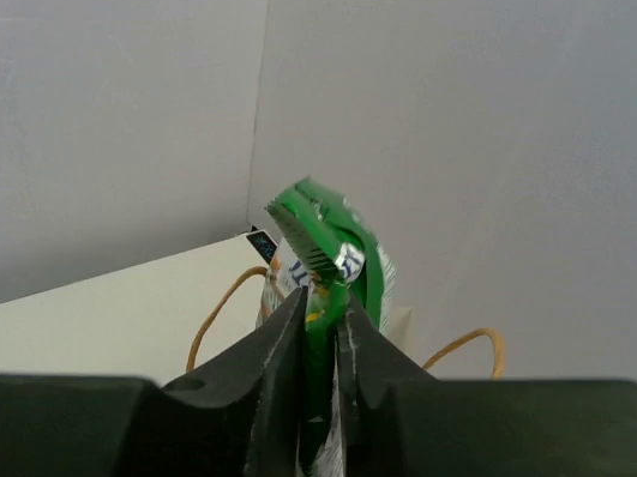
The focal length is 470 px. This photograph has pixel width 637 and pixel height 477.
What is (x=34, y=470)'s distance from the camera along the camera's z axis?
0.101ft

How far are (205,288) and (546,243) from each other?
0.458 metres

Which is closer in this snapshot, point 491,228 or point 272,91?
point 491,228

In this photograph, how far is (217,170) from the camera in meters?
0.726

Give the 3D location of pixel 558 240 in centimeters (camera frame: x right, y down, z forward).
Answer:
(20.6, 0.1, 39.2)

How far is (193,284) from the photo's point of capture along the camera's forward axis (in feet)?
2.219

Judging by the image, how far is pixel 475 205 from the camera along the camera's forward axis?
45.1cm

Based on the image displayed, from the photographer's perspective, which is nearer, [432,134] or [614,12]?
[614,12]

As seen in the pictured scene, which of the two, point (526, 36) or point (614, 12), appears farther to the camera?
point (526, 36)

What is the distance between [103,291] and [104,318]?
0.154 feet

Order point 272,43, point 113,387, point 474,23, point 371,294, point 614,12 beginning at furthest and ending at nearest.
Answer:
point 272,43
point 474,23
point 614,12
point 371,294
point 113,387

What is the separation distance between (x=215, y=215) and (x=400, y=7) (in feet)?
1.455

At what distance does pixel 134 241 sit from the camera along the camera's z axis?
713 mm

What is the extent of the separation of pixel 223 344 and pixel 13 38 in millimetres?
401

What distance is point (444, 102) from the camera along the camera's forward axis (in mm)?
450

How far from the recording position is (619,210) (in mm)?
346

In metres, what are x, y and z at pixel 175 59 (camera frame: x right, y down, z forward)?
(-0.175, -0.220, 0.587)

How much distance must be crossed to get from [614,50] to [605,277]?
0.566ft

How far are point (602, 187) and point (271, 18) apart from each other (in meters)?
0.459

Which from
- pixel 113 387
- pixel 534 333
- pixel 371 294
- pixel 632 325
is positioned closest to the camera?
pixel 113 387

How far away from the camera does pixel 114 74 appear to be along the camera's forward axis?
557mm

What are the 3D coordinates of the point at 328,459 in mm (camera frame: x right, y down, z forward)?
(3, 62, 129)

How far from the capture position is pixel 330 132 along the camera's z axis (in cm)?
59.3
